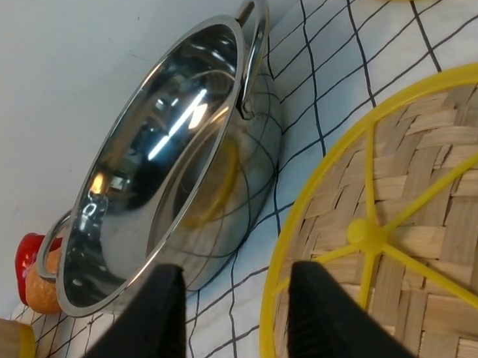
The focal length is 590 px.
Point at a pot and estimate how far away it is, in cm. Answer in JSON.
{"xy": [177, 183], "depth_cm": 58.5}
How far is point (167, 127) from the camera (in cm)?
58.3
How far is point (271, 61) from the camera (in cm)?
54.4
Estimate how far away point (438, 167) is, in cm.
28.8
